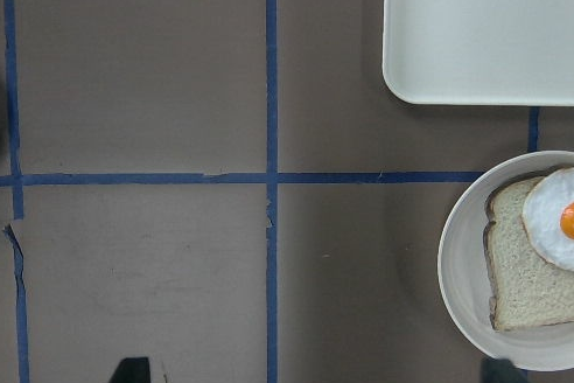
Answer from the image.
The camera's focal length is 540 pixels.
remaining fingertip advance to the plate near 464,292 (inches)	13.0
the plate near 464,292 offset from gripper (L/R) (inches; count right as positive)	6.5
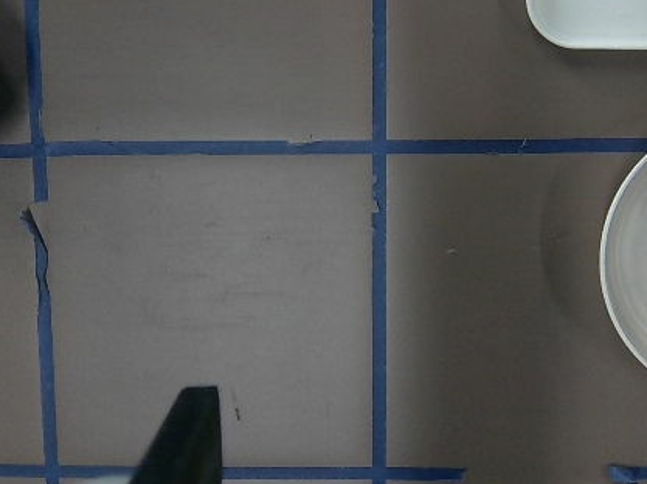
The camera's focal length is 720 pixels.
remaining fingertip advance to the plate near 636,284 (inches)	13.1
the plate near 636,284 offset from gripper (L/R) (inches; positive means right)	6.5
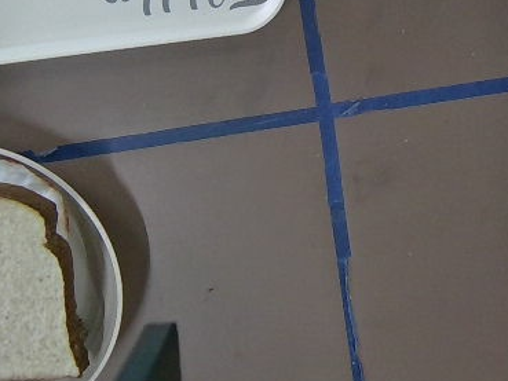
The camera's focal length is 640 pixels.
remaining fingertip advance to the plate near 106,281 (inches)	9.9
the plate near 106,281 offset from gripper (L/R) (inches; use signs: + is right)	-6.1
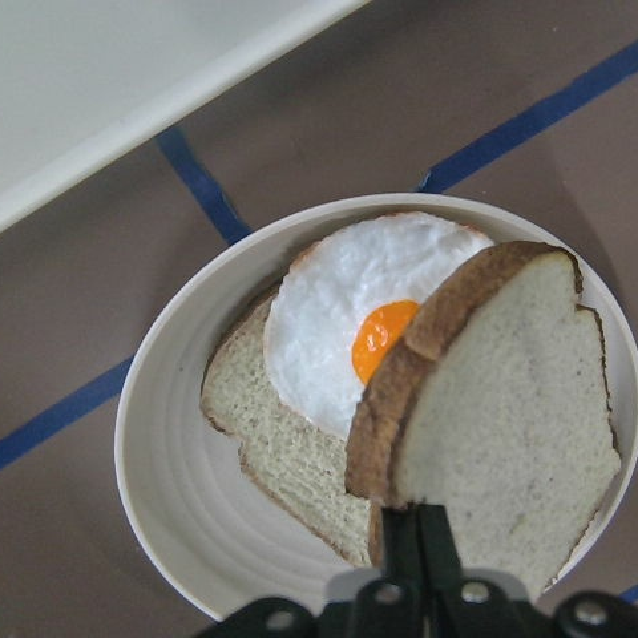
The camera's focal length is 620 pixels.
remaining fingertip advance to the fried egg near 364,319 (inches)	2.1
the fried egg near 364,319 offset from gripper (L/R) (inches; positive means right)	-0.5
